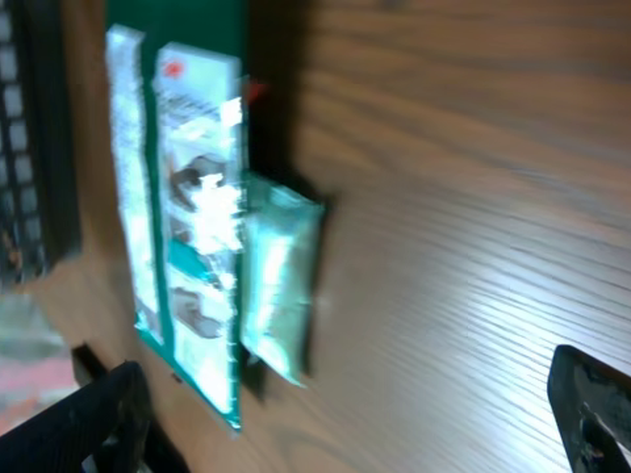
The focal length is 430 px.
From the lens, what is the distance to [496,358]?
0.591ft

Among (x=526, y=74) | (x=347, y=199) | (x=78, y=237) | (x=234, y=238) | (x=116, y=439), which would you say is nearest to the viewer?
(x=116, y=439)

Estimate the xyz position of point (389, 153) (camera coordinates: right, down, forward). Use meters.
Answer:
(0.035, -0.039, 0.197)

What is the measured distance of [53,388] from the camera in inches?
42.06

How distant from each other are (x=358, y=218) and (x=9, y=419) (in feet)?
3.833

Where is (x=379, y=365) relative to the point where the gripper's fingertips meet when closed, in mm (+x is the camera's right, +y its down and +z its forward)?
(30, 36, 136)

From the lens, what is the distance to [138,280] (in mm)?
339

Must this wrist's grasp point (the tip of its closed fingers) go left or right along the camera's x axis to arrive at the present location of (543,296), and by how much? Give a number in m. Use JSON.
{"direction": "right", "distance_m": 0.083}

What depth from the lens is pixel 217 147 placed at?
0.225m

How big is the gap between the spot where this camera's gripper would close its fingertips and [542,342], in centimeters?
11.0

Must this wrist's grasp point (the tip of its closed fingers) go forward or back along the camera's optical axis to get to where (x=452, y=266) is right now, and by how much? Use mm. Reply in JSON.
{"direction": "forward", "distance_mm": 91}

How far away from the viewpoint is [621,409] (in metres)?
0.066

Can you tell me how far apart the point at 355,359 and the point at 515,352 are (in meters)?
0.095

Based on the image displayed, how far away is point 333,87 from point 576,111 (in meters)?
0.113

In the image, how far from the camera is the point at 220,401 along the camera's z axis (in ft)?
1.028

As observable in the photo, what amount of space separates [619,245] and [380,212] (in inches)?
3.98

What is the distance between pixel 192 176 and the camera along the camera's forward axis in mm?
243

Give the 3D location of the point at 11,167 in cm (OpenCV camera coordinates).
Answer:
(-32.2, -7.3, 46.6)

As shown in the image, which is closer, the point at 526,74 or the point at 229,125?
the point at 526,74

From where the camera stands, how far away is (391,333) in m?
0.220

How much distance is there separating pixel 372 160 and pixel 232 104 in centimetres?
7.3

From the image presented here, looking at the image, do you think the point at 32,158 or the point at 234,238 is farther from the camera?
the point at 32,158

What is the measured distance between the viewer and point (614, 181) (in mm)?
136

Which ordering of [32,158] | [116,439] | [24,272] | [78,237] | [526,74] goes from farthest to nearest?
[78,237] → [24,272] → [32,158] → [526,74] → [116,439]

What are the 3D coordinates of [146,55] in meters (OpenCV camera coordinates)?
(-0.094, -0.101, 0.242)

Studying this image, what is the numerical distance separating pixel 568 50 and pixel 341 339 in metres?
0.179

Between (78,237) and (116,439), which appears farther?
(78,237)
